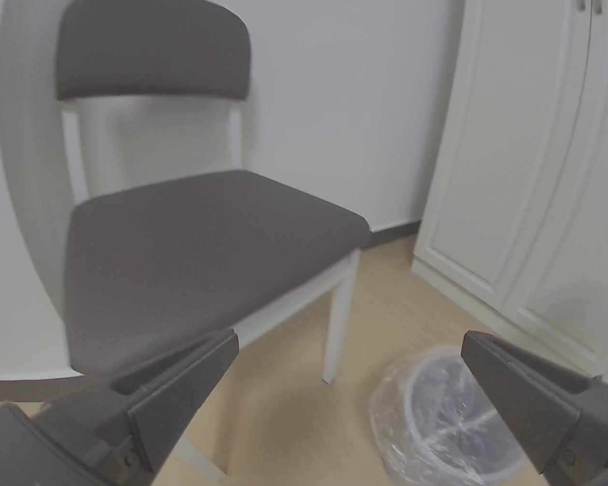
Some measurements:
which one closer to camera, the point at (352, 28) or the point at (554, 238)? Tell me briefly. The point at (554, 238), I think.
Tell me the distance between the camera and the point at (199, 235). No need to be exact. Tell me briefly. Estimated at 0.29m.
I'm checking: the point at (560, 193) further than 1m from the camera? No
What's the camera's distance to the point at (290, 140)? No need to be exact. Tell me briefly. It's about 0.71m away.
